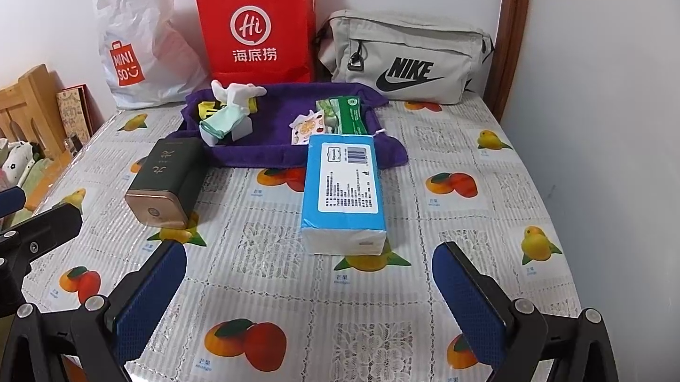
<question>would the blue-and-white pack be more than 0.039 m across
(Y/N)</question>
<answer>Y.</answer>
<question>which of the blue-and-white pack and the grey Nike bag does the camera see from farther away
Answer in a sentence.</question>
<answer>Seen from the camera, of the blue-and-white pack and the grey Nike bag the further one is the grey Nike bag.</answer>
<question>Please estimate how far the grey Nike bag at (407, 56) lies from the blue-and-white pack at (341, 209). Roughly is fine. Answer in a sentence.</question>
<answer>The distance of the grey Nike bag at (407, 56) from the blue-and-white pack at (341, 209) is about 0.37 m.</answer>
